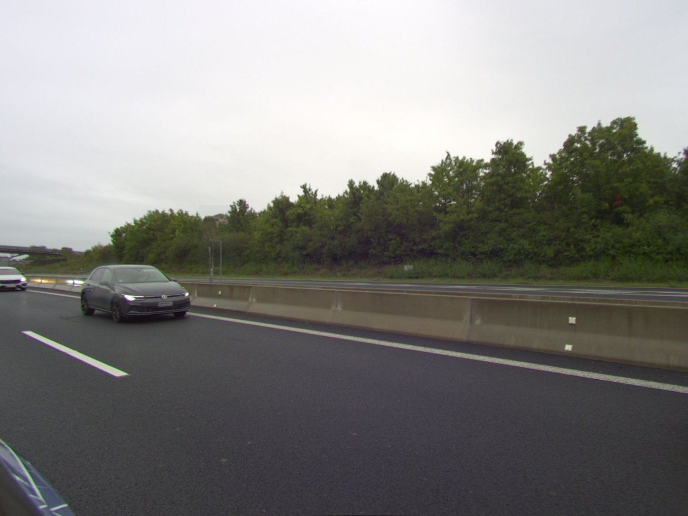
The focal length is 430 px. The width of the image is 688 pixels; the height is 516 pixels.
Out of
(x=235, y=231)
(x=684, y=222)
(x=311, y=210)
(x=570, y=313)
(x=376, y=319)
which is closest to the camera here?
(x=570, y=313)

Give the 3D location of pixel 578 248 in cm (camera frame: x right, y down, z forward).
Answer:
(1775, -71, 3170)

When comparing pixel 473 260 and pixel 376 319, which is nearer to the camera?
pixel 376 319

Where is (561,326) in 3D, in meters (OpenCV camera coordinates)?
(3.42, 1.04, 6.59)

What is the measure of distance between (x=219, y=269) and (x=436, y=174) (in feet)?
108

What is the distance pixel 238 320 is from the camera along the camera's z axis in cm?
1120

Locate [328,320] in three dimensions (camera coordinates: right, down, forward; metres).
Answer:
(-0.35, 1.42, 10.05)

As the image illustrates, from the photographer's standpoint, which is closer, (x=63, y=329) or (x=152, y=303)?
(x=63, y=329)

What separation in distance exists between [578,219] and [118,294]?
32040 millimetres

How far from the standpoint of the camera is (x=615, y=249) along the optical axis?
3000 centimetres

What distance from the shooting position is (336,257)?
151 feet

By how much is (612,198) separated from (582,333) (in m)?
32.3

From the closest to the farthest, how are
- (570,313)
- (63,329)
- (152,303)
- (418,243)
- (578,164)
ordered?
(570,313)
(63,329)
(152,303)
(578,164)
(418,243)

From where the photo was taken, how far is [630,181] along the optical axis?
1204 inches

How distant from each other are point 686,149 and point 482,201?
15.4m

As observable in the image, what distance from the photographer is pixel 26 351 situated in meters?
7.74

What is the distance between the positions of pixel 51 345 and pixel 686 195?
124 ft

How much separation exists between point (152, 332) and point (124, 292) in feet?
4.05

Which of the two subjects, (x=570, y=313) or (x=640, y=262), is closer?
(x=570, y=313)

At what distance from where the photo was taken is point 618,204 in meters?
30.9

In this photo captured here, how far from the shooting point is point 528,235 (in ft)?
112

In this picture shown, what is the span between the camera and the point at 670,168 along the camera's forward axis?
32276 millimetres

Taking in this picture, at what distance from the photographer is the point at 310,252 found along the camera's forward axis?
1892 inches
